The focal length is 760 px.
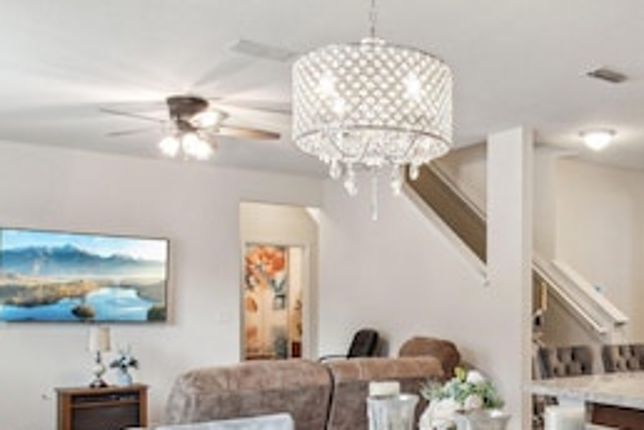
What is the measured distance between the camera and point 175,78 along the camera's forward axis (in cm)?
530

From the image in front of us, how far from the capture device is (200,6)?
4.02 m

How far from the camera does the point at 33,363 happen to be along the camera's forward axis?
7.48 m

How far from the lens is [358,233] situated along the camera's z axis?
27.3ft

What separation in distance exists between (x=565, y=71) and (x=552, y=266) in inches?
96.2

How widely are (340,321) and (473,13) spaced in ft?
17.3

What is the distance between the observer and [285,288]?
11432 millimetres

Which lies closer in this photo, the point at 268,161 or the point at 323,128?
the point at 323,128

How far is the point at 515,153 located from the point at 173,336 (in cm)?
405

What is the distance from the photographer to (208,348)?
8229 millimetres

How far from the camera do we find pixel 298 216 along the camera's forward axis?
431 inches

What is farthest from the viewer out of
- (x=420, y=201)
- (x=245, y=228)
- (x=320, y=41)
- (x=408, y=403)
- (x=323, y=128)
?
(x=245, y=228)

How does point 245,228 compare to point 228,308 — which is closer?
point 228,308

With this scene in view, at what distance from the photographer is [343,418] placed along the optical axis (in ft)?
15.1

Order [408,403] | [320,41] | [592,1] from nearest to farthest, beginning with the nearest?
1. [408,403]
2. [592,1]
3. [320,41]

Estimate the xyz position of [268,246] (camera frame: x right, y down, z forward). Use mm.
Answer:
(-674, 465, 10801)

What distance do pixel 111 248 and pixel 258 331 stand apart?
377 centimetres

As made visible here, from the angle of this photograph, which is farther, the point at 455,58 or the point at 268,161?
the point at 268,161

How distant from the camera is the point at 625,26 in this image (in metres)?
3.85

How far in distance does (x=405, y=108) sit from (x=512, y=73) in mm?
2417

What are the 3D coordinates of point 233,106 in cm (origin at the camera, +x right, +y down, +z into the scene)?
(-60, -77, 598)

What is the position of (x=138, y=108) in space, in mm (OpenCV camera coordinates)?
(-1300, -748, 6142)

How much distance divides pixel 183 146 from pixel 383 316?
2945mm
